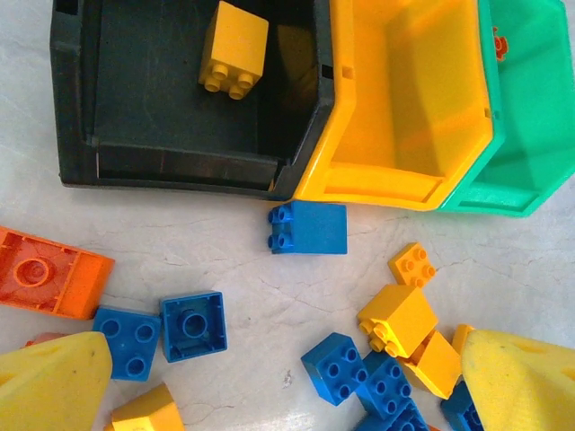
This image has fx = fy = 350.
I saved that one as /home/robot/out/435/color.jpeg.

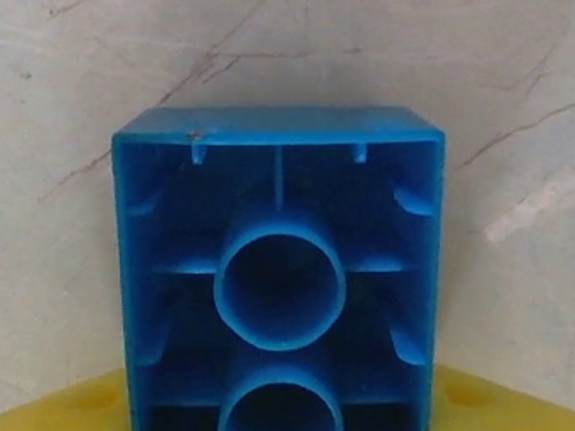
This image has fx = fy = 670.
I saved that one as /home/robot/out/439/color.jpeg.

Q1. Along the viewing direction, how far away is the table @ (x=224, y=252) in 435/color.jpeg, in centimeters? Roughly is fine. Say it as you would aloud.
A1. twenty-two centimetres

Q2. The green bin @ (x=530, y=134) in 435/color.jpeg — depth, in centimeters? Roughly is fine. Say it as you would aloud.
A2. thirty-one centimetres

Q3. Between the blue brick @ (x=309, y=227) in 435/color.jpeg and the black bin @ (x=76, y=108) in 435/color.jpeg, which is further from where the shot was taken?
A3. the blue brick

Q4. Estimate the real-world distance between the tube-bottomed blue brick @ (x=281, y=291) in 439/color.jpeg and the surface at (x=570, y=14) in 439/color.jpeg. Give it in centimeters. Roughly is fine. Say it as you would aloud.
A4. five centimetres

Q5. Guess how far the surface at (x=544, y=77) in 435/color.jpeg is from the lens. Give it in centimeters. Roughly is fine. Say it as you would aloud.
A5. thirty centimetres

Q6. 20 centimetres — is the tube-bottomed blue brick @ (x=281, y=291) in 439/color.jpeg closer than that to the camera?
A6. yes

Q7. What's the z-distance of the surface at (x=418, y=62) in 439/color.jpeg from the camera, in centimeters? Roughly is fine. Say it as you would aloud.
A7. eight centimetres

